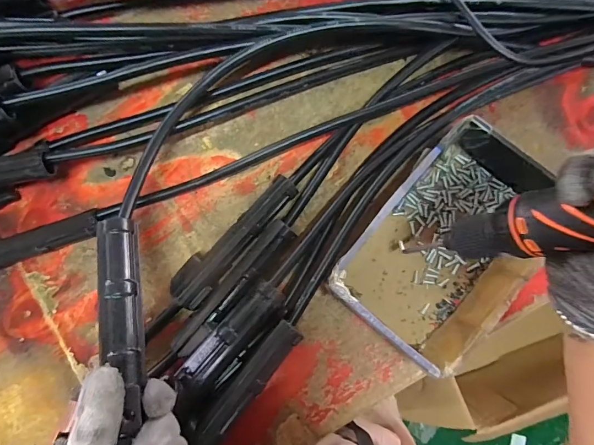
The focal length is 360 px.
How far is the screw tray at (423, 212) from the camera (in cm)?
33.2
